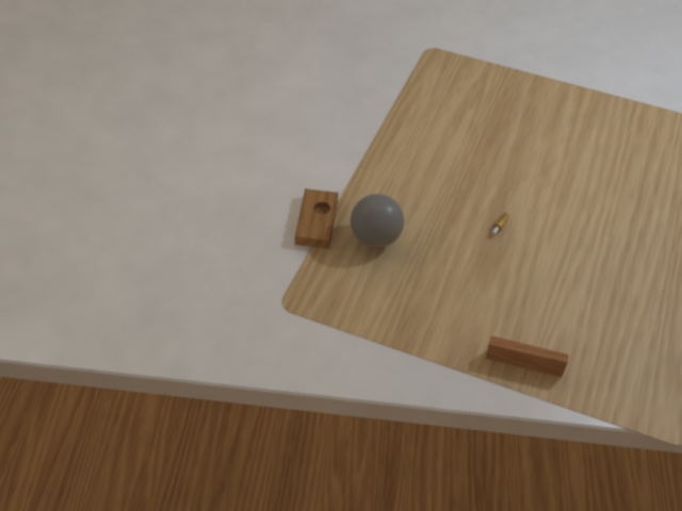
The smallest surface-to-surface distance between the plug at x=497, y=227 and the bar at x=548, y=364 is 15.1 centimetres.
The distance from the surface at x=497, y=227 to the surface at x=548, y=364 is 18.4 centimetres.
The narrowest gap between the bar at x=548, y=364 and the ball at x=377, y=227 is 14.8 centimetres.
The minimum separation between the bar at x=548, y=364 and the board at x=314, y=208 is 19.8 centimetres.
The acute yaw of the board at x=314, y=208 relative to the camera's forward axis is 4°.
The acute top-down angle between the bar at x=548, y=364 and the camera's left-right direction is 15°.
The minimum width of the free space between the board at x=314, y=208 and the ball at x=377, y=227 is 2.1 centimetres.
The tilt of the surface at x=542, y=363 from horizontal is 89°.
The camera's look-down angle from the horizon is 48°.
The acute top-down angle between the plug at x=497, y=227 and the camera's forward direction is 29°.
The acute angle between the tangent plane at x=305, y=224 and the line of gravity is 90°.
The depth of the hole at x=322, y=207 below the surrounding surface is 0.8 centimetres.
